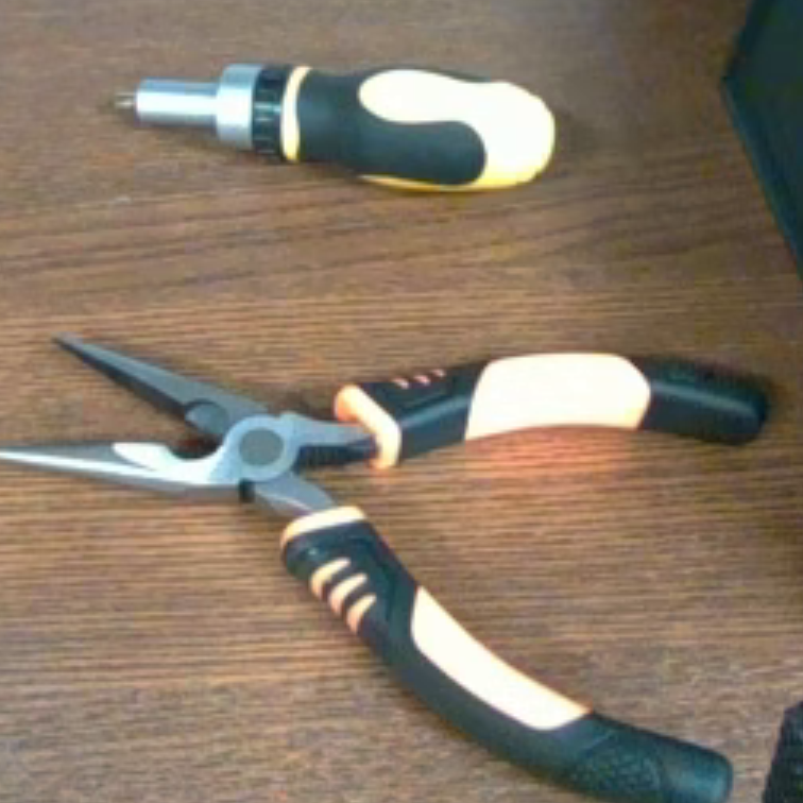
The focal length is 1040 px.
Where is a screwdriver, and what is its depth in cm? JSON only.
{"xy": [431, 129], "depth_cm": 25.1}
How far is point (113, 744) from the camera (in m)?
0.199
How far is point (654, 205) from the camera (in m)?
0.270
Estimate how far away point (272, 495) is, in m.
0.212
